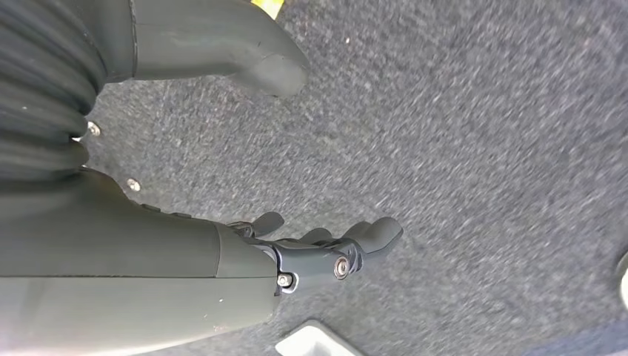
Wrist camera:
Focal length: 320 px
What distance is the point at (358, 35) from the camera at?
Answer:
66.3 cm
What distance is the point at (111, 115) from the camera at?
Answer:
101.0 cm
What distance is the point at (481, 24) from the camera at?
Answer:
58.6 cm
